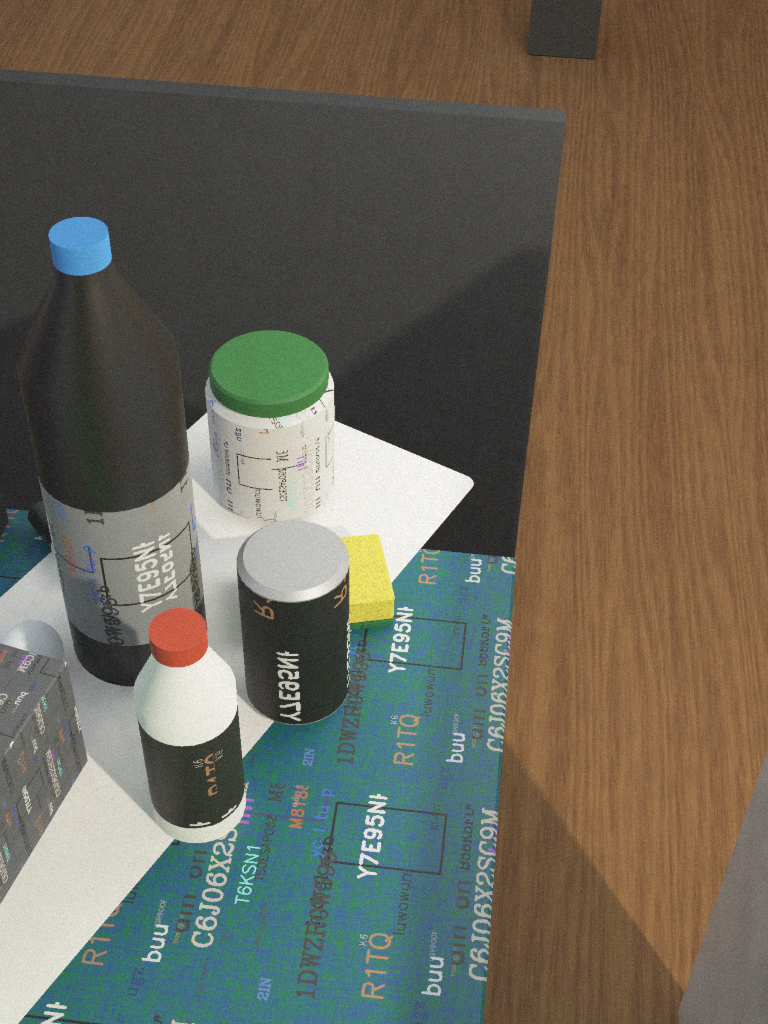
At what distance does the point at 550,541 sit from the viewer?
6.260 feet

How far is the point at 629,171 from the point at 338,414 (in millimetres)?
1446

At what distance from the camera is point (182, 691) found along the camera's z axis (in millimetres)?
734

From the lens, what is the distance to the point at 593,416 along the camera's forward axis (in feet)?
6.89

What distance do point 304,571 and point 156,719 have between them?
0.12 meters

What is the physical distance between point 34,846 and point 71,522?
189mm

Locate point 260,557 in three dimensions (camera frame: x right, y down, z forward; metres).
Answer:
(-0.072, 0.026, 0.815)

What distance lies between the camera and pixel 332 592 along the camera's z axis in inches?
31.70

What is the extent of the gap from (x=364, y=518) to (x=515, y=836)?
680 mm

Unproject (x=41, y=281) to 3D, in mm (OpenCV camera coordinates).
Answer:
(-319, -214, 1304)

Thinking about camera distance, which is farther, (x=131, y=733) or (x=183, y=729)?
(x=131, y=733)

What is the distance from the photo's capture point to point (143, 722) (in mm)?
754

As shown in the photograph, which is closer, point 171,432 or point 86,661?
point 171,432

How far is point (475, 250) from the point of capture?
122.5 centimetres

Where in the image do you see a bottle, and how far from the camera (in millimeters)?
[190, 731], 744 millimeters

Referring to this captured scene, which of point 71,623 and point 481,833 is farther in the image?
point 71,623

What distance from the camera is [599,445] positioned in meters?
2.05

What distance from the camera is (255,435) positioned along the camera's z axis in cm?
94.8
